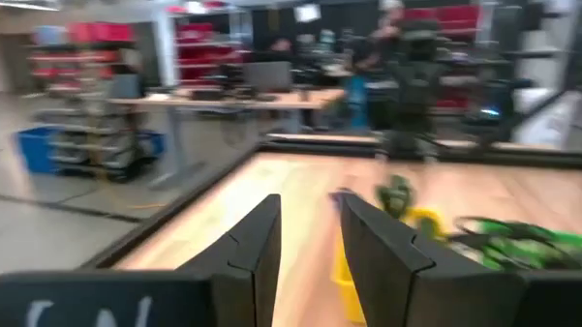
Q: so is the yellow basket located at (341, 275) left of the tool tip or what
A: no
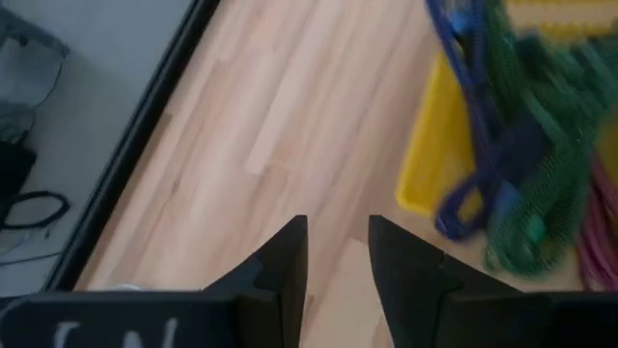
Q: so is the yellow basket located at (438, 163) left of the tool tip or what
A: no
